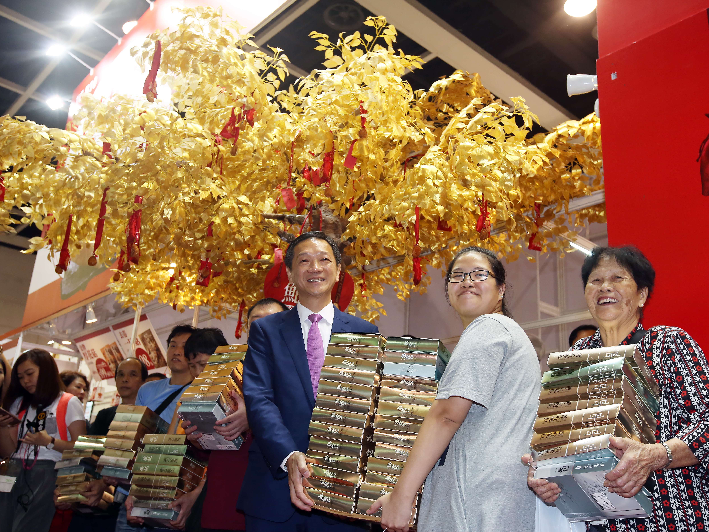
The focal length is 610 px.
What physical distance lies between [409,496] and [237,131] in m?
2.23

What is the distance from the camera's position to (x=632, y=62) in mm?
2650

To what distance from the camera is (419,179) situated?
9.55 ft

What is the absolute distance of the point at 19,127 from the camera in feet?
11.5

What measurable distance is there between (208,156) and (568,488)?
8.23 ft

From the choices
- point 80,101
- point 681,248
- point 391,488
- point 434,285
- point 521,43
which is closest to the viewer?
point 391,488

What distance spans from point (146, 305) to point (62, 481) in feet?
15.5

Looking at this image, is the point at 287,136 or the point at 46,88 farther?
the point at 46,88

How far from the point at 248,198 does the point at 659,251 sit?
83.1 inches

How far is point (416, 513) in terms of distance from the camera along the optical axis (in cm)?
158

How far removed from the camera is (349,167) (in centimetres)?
302

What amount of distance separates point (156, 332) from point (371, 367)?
6.53 m

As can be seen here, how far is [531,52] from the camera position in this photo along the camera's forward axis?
229 inches

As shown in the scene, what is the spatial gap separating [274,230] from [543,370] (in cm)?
477

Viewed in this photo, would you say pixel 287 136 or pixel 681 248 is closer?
pixel 681 248

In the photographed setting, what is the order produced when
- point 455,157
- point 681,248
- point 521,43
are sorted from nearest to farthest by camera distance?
point 681,248, point 455,157, point 521,43

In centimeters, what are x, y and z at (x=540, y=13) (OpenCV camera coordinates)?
(166, -225, 543)

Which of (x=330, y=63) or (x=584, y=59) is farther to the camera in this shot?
(x=584, y=59)

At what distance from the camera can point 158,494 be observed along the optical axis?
2.50 meters

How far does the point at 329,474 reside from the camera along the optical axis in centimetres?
176

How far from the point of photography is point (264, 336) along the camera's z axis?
2126 millimetres

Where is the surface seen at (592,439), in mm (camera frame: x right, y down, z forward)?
(536, 391, 1371)

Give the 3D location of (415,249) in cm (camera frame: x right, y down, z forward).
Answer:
(30, -8, 302)
